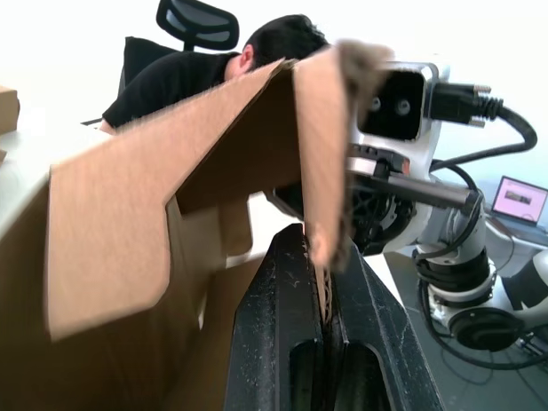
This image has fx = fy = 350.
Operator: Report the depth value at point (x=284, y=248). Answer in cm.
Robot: Roughly 7.4cm
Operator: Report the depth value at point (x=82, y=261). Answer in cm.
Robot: Roughly 7.5cm
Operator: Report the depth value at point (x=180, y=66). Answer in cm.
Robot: Roughly 93.9cm
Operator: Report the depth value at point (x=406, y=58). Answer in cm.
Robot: Roughly 17.2cm
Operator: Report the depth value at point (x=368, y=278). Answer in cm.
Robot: Roughly 6.9cm
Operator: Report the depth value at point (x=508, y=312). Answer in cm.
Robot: Roughly 33.9cm
